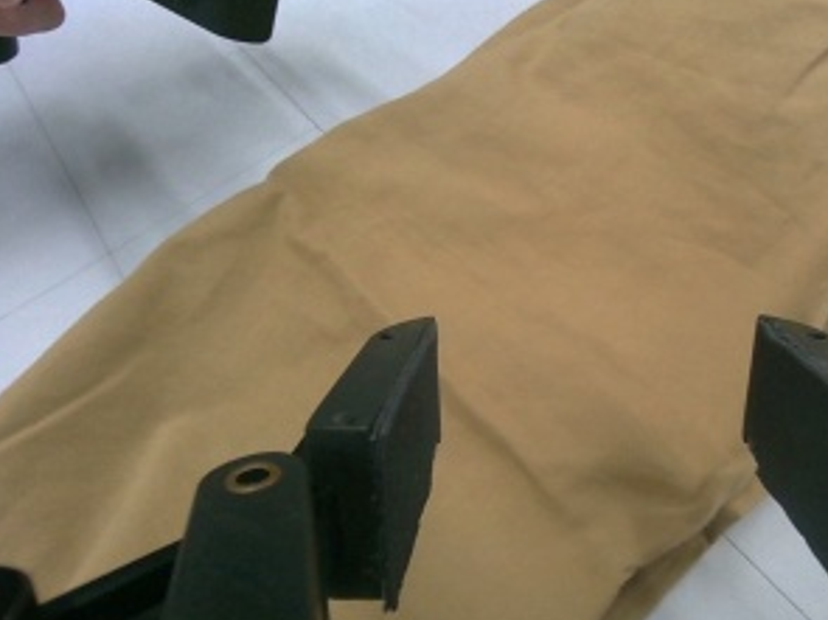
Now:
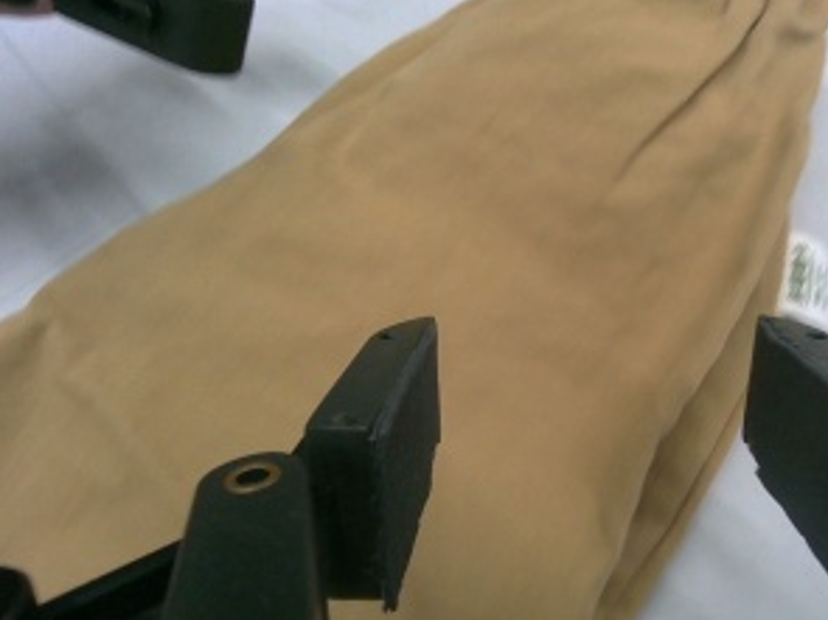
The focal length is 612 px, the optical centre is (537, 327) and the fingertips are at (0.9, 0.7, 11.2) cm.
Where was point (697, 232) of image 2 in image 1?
out of view
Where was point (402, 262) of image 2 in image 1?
[590, 157]
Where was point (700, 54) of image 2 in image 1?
out of view
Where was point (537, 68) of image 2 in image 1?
[713, 1]
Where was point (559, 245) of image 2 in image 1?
[732, 148]
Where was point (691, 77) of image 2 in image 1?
out of view
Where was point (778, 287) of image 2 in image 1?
out of view
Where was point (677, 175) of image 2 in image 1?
out of view
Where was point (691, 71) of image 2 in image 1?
out of view
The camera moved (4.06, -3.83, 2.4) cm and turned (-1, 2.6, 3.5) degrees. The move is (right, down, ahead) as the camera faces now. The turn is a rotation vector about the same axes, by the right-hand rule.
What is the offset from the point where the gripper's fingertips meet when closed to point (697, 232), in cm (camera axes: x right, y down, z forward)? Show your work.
Same point in image 1: out of view, so can't triangulate
Depth ≈ 15.2 cm
Right of the camera = (x − centre x) × depth ÷ focal length = (697 − 537) × 15.2 ÷ 612 = 4.0 cm
Down from the camera = (y − centre y) × depth ÷ focal length = (232 − 327) × 15.2 ÷ 612 = -2.4 cm
Offset = (right, down, depth) − fingertips = (4.0, -2.4, 15.2) − (0.9, 0.7, 11.2) = (3.1, -3.1, 4.0) cm
Between the fingers? no
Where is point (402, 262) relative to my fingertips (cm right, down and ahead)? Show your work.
Same point in image 1: (590, 157)
Lens distortion: small
Without the rotation = (590, 157) rotated by (1, -2.6, -3.5) degrees = (552, 144)
Disparity in x = 552 − 402 = 150 px
Pixels from centre = 552 − 537 = 15 px
Depth = (focal length × move right − pixels from centre × move ahead) ÷ disparity = (612 × 4.06 − 15 × 2.4) ÷ 150 = (2484.72 − 36) ÷ 150 = 2448.72 ÷ 150 = 16.3 cm
Right of the camera = (x − centre x) × depth ÷ focal length = (402 − 537) × 16.3 ÷ 612 = -3.6 cm
Down from the camera = (y − centre y) × depth ÷ focal length = (262 − 327) × 16.3 ÷ 612 = -1.7 cm
Offset = (right, down, depth) − fingertips = (-3.6, -1.7, 16.3) − (0.9, 0.7, 11.2) = (-4.5, -2.4, 5.1) cm
Between the fingers? no
